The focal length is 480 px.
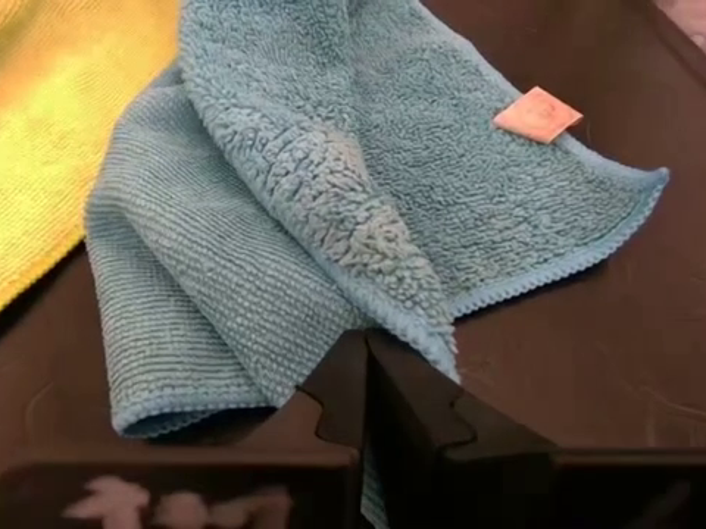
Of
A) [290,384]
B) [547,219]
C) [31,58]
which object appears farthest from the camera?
[31,58]

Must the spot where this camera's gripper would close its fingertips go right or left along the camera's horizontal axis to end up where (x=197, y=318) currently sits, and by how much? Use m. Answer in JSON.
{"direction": "left", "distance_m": 0.041}

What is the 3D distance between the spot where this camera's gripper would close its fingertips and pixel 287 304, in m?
0.02

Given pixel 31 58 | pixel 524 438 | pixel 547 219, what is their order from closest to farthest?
pixel 524 438 < pixel 547 219 < pixel 31 58

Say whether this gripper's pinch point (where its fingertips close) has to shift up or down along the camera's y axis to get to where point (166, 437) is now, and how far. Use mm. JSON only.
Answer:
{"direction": "down", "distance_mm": 22}

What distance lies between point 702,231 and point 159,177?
0.15m

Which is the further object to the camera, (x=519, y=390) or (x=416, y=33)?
(x=416, y=33)

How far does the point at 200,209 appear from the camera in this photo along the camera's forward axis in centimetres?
12.5

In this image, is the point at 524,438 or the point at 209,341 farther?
the point at 209,341

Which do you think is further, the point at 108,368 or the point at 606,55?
the point at 606,55

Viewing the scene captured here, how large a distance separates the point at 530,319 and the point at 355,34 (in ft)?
0.46

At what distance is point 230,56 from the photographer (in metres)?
0.15

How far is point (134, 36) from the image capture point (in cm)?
19.8

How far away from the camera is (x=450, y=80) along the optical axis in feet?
0.59

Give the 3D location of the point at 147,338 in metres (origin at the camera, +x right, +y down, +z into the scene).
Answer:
(-0.050, 0.018, 0.112)

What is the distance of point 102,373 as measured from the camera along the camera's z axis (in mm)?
114

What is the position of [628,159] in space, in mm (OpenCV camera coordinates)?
(88, -34, 160)

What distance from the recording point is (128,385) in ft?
0.35

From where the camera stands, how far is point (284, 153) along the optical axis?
126 mm

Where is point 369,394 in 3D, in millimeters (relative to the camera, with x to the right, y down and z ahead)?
(3, 23, 86)

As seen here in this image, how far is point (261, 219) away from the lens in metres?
0.12

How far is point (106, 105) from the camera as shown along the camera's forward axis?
0.563ft

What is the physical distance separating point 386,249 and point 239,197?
0.04m

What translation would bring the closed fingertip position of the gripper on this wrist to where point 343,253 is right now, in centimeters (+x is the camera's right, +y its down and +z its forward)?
(-0.4, -2.1, 0.4)

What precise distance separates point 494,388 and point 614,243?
0.06 metres

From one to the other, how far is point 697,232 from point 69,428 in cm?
17.4

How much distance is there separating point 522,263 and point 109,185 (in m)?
0.12
